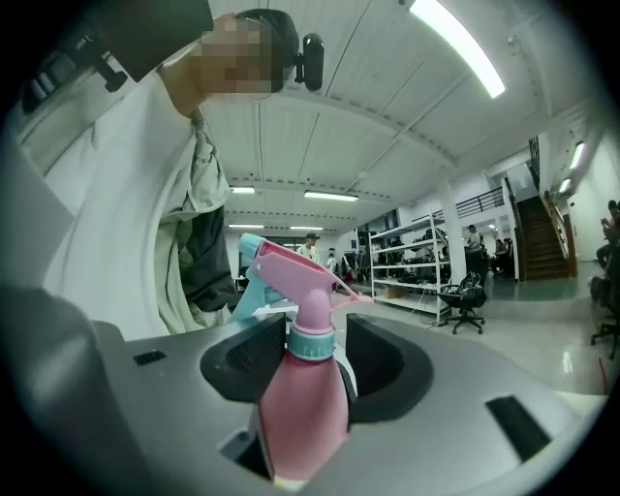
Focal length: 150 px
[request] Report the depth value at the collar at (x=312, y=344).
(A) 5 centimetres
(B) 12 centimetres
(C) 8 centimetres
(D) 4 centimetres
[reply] C
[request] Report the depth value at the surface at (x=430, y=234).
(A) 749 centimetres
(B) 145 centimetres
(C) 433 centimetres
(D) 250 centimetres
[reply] D
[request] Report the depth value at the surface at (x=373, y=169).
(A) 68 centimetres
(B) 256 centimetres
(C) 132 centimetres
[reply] B
